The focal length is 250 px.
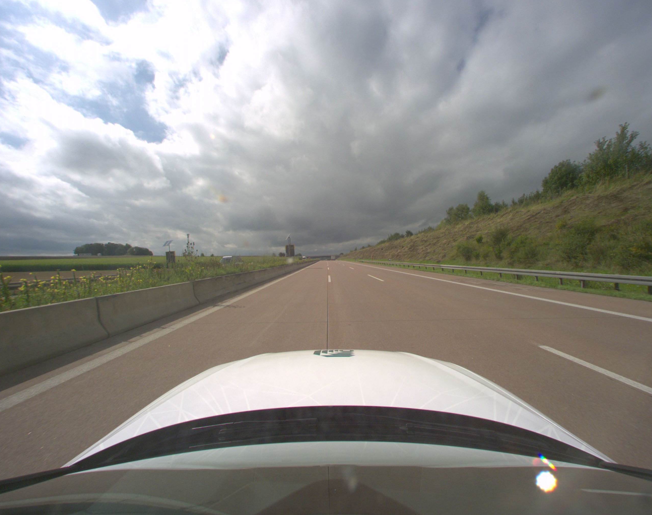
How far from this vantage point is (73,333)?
451 centimetres

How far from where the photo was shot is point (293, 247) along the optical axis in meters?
40.0

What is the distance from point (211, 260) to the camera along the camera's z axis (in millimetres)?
12129

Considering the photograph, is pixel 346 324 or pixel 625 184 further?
pixel 625 184

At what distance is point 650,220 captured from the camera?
13089 mm

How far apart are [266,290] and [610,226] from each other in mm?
21952

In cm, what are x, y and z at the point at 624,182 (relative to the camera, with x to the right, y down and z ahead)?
(2414, -600, 1943)

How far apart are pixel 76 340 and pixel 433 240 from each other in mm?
49999

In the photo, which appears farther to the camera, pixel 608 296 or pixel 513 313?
pixel 608 296

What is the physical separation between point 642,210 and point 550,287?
1161 cm

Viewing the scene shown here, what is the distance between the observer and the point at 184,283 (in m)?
8.09

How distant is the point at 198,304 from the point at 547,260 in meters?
21.2

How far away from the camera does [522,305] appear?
7.25 meters

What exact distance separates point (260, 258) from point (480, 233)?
94.2 ft

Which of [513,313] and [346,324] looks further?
[513,313]

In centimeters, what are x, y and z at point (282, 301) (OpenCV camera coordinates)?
(-153, 154, 866)

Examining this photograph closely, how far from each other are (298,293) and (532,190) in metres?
44.6

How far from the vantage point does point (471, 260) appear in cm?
2565

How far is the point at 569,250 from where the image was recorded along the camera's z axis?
14924 millimetres

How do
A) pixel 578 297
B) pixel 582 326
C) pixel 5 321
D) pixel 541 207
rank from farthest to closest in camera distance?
pixel 541 207 > pixel 578 297 > pixel 582 326 > pixel 5 321

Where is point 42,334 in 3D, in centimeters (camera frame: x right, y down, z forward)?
(-459, 123, 407)

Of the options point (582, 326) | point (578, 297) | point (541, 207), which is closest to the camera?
point (582, 326)

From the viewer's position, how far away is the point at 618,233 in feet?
46.5
